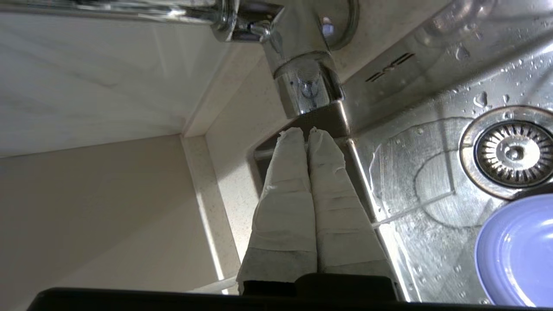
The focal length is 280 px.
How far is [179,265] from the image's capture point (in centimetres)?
51.0

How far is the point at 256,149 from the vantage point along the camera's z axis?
41.5 cm

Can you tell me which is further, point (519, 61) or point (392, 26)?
point (519, 61)

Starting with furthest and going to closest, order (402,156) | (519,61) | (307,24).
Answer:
(402,156) > (519,61) > (307,24)

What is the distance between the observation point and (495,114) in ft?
1.109

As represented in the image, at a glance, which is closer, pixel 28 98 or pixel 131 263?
pixel 28 98

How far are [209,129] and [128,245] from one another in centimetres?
24.7

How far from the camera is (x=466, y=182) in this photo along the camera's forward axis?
15.01 inches

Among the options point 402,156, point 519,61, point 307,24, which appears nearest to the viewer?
point 307,24

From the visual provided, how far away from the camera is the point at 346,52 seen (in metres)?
0.241

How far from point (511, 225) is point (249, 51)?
0.383 metres

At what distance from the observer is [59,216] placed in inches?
17.60

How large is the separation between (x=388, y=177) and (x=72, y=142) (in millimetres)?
539

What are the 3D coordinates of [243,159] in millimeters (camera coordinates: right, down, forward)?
(-55, 5, 434)

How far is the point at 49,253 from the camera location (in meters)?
0.430

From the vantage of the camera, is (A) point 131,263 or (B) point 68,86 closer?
(B) point 68,86

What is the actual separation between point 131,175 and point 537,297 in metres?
0.627

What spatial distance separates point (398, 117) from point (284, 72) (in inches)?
12.01

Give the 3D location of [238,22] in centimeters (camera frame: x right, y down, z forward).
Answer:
(-2.6, -8.8, 18.1)

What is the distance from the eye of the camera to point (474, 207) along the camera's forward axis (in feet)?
1.244

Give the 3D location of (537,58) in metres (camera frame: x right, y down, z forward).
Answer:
(0.279, -0.106, 0.299)

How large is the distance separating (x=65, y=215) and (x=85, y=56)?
0.982 feet

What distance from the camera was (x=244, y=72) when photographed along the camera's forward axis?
36.9cm
